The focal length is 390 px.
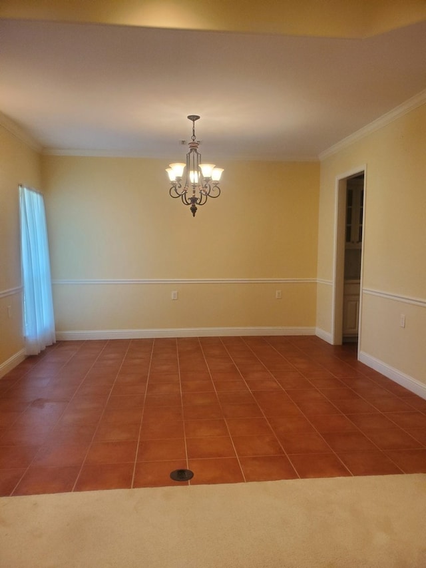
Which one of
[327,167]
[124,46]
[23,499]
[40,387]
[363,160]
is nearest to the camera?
[23,499]

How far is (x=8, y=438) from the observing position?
2799 millimetres

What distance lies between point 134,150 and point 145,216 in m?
0.91

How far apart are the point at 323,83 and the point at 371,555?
3.11 meters

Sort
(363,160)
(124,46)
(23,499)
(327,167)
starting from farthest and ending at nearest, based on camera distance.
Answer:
(327,167)
(363,160)
(124,46)
(23,499)

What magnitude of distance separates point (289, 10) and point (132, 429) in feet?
9.76

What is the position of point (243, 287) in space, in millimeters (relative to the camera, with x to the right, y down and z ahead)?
(460, 59, 5855)

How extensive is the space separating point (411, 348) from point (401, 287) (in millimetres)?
586

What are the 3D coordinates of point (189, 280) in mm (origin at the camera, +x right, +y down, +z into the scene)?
(-345, -49, 5750)

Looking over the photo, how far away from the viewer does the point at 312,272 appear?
5945 mm

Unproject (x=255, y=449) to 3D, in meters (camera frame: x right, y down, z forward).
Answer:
(0.28, 1.11, 2.65)

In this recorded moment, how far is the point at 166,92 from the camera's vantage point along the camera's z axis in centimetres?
329

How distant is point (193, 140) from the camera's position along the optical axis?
411 cm

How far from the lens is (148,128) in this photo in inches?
170

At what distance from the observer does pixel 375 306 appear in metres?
4.29

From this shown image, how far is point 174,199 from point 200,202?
0.66 metres

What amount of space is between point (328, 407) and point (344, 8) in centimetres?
290

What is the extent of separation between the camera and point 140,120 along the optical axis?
4.04 m

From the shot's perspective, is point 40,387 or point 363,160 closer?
point 40,387

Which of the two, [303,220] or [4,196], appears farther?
[303,220]

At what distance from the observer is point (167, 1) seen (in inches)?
89.7

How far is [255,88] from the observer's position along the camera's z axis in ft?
10.5

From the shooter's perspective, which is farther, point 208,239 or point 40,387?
point 208,239
